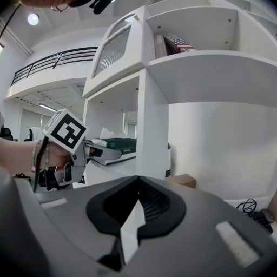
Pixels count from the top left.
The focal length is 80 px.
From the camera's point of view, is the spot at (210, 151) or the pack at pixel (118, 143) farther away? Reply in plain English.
I'd go with the spot at (210, 151).

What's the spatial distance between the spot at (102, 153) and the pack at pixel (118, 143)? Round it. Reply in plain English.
About 6 cm, straight-line.

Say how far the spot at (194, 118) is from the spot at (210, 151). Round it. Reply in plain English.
About 40 cm apart.

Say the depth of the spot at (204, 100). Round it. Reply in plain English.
The spot at (204, 100) sits about 26 cm away.

